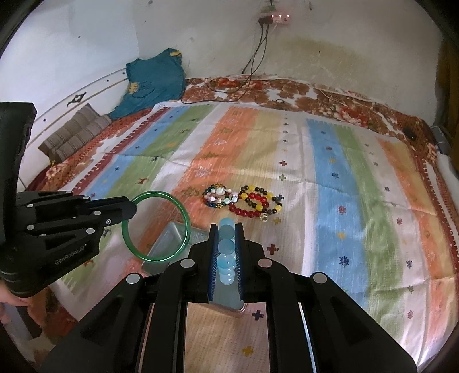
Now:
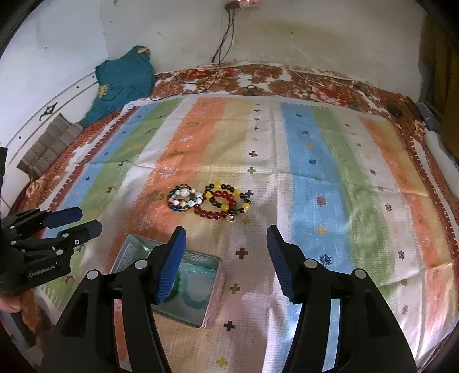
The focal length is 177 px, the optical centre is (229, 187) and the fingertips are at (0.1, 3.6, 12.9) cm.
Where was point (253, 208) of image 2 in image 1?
[283, 210]
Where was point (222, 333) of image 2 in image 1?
[250, 322]
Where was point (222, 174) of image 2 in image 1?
[255, 178]
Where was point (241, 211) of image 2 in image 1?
[274, 212]
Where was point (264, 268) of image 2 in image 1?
[292, 264]
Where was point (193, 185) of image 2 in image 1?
[228, 185]
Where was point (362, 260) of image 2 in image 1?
[374, 265]
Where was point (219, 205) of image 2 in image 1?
[254, 205]
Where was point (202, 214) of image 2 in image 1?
[237, 211]
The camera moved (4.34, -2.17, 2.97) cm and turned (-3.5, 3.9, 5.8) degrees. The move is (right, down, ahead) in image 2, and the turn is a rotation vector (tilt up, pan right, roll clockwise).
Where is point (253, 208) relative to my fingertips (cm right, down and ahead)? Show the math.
Match in image 1: (283, 210)
Lens distortion: too large to triangulate
Depth ≈ 30.9 cm
Right of the camera = (x - centre x) × depth / focal length = (253 - 229) × 30.9 / 177 = 4.2 cm
Down from the camera = (y - centre y) × depth / focal length = (208 - 187) × 30.9 / 177 = 3.7 cm
From the fingertips = (right, down, depth) - fingertips = (4.2, 3.7, 30.9) - (0.1, 3.6, 12.9) = (4.1, 0.1, 18.0) cm
If I closed now, would that point be between the fingertips? no
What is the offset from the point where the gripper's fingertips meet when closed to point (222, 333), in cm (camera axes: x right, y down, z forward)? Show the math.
Match in image 1: (250, 322)
Lens distortion: too large to triangulate
Depth ≈ 17.4 cm
Right of the camera ≈ -0.9 cm
Down from the camera ≈ 19.3 cm
From the fingertips = (right, down, depth) - fingertips = (-0.9, 19.3, 17.4) - (0.1, 3.6, 12.9) = (-1.0, 15.7, 4.5) cm
If I closed now, would that point be between the fingertips? no
